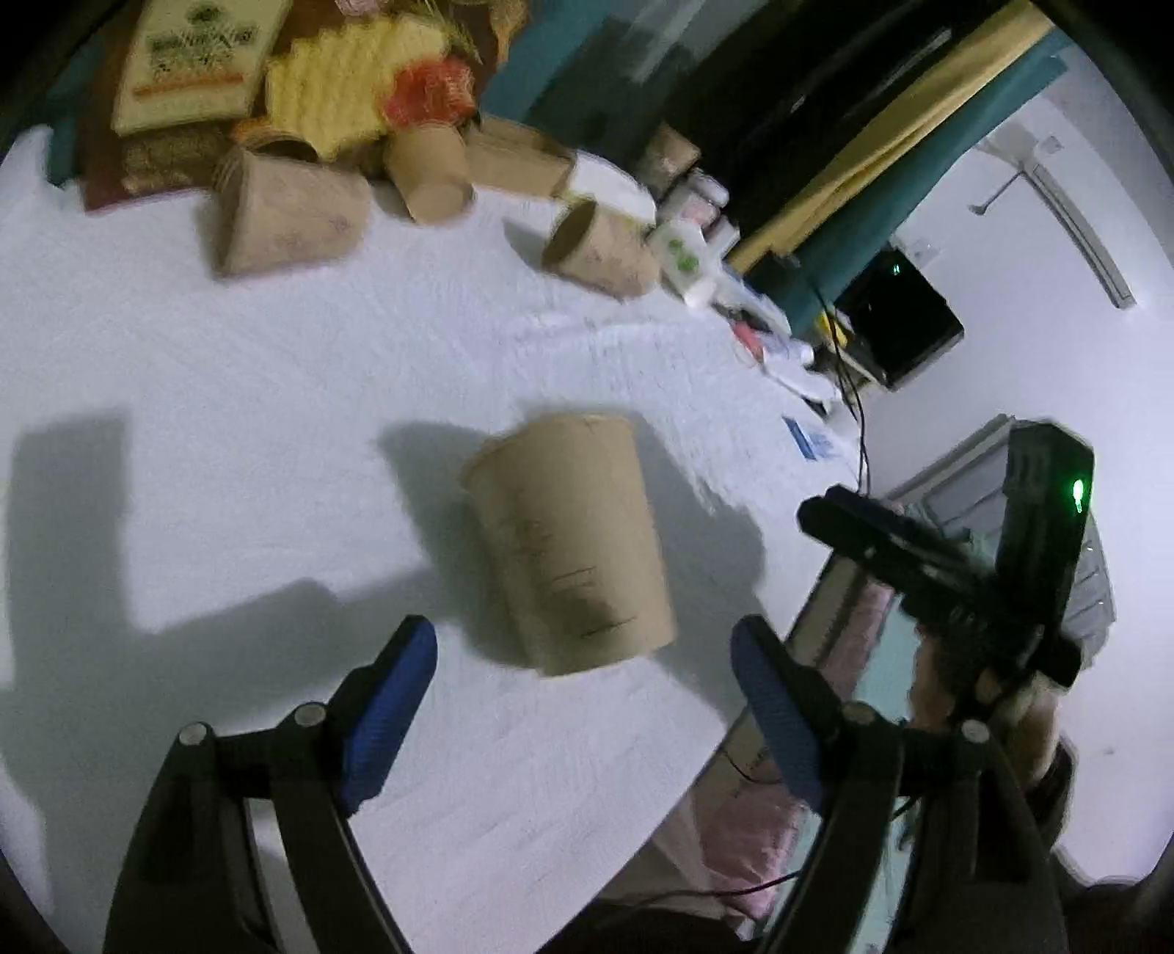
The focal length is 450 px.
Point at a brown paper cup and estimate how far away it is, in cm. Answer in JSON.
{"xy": [560, 501], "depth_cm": 14.9}
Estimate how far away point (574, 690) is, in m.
0.177
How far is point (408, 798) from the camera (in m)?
0.120
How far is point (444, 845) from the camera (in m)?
0.116
